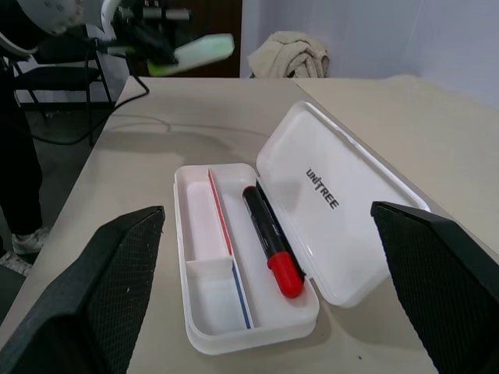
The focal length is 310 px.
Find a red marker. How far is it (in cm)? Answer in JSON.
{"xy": [279, 262], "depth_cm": 22.4}
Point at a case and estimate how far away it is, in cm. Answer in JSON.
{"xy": [321, 181], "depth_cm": 25.1}
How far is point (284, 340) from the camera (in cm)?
19.2
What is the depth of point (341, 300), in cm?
19.6
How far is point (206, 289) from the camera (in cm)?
21.8
